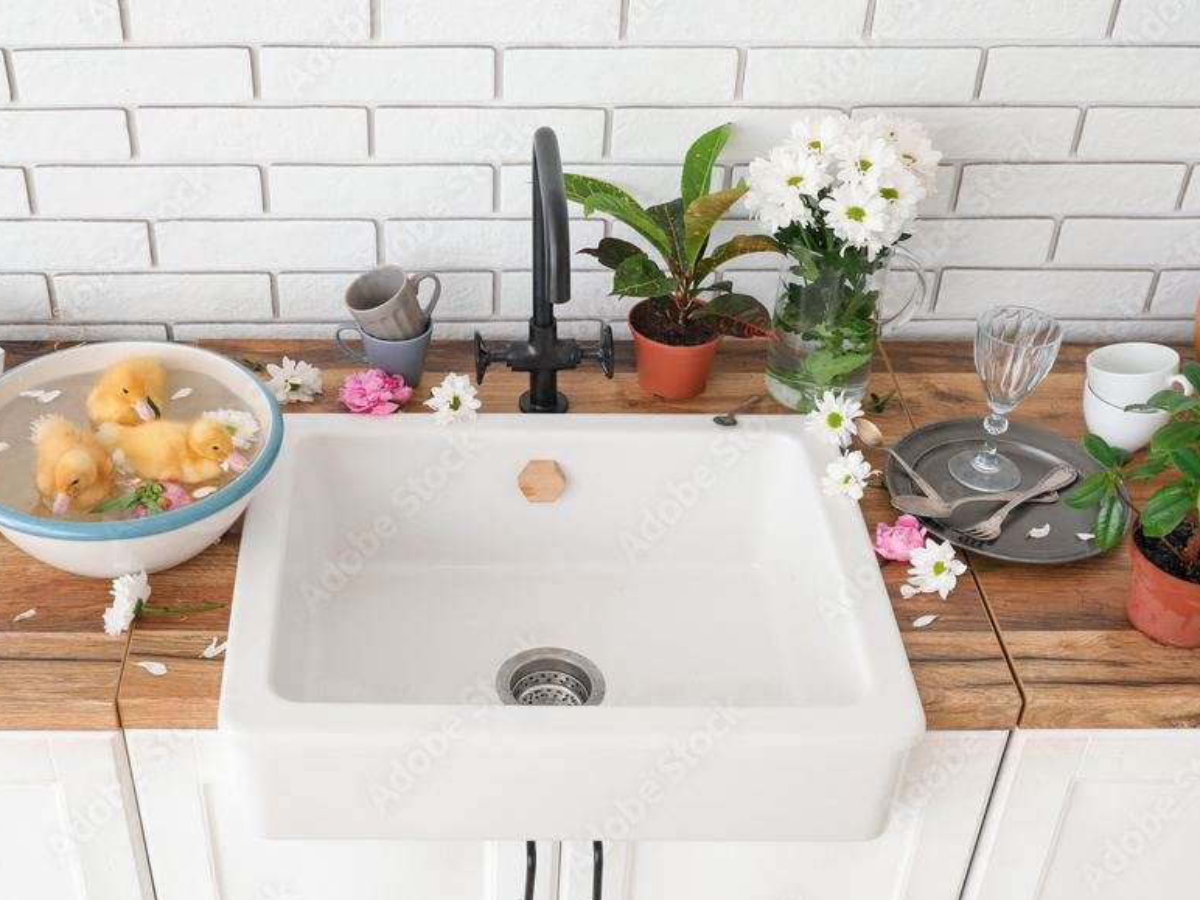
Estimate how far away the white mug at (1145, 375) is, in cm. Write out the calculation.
Edges: (1086, 383), (1179, 364)
Physical size ≈ 10.6 cm
Apparent size = sqrt((1179 - 1086)^2 + (383 - 364)^2) = 95 px
Focal length ≈ 1220 px
Distance from the camera = focal length * physical size / apparent size = 1220 * 10.6 / 95 = 136.1 cm
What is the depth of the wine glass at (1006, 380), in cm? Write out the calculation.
Edges: (1024, 307), (985, 492)
Physical size ≈ 20.3 cm
Apparent size = sqrt((1024 - 985)^2 + (492 - 307)^2) = 189 px
Distance from the camera = focal length * physical size / apparent size = 1220 * 20.3 / 189 = 131.0 cm
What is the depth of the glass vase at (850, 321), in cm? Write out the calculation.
Edges: (803, 246), (803, 413)
Physical size ≈ 18.5 cm
Apparent size = 413 - 246 = 167 px
Distance from the camera = focal length * physical size / apparent size = 1220 * 18.5 / 167 = 135.1 cm
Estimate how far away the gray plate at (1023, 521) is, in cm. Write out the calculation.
Edges: (885, 487), (1096, 510)
Physical size ≈ 22.8 cm
Apparent size = sqrt((1096 - 885)^2 + (510 - 487)^2) = 212 px
Distance from the camera = focal length * physical size / apparent size = 1220 * 22.8 / 212 = 131.2 cm
